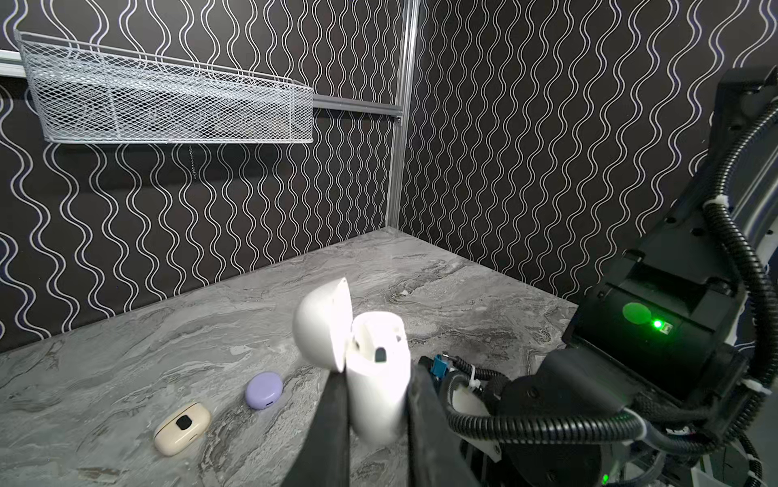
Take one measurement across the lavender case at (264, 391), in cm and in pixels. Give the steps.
Physical size ~ 4.7 cm
Edge pixels: (252, 379), (275, 402)
Size in the image = sqrt((275 - 252)**2 + (402 - 379)**2) = 33 px
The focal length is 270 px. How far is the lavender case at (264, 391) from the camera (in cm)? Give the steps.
Depth = focal length * physical size / size in the image = 270 * 4.7 / 33 = 38.5 cm
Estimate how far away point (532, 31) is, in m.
0.658
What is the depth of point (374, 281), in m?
0.691
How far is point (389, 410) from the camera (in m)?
0.078
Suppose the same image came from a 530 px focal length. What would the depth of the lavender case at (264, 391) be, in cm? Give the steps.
Depth = focal length * physical size / size in the image = 530 * 4.7 / 33 = 75.5 cm
